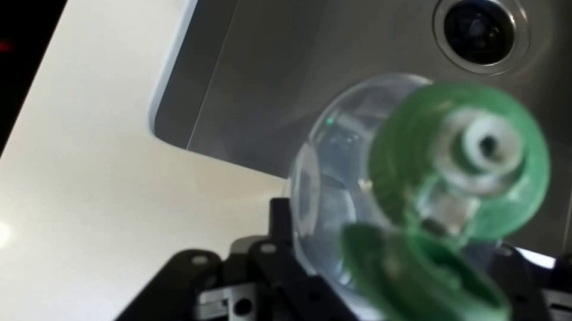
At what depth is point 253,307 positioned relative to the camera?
0.118 m

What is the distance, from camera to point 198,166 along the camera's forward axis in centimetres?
29.6

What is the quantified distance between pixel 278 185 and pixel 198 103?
0.728 feet

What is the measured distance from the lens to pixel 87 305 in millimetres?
271

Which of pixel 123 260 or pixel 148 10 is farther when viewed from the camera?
pixel 148 10

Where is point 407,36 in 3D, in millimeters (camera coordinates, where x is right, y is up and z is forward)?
(143, 146, 529)

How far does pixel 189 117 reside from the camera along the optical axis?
47.9 centimetres

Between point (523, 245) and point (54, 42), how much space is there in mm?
492

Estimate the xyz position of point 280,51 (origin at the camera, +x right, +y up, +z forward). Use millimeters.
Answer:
(-7, 124, 506)

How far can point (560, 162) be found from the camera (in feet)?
1.668

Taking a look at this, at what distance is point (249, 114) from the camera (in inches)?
19.13

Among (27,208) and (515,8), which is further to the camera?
(515,8)

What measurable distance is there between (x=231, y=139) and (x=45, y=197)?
22.3 centimetres

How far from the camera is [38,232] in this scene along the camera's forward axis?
278 millimetres

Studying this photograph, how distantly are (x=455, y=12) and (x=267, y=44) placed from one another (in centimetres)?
23.8

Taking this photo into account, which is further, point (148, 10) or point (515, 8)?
point (515, 8)

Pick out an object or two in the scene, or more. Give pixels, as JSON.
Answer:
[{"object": "green cap", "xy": [398, 149]}]

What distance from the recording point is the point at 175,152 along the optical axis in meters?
0.297
